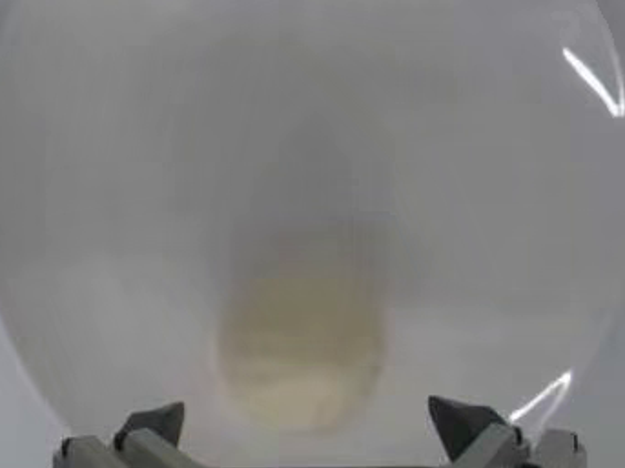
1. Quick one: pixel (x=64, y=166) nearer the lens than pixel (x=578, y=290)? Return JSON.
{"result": true}
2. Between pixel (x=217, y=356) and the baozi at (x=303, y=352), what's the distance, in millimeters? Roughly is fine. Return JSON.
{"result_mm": 42}
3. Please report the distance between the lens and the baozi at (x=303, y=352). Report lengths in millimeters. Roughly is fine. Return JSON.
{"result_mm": 293}
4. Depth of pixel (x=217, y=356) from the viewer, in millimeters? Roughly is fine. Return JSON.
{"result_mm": 281}
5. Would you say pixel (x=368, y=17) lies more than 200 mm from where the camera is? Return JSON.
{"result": true}
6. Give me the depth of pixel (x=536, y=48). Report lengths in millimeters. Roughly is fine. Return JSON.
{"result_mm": 307}
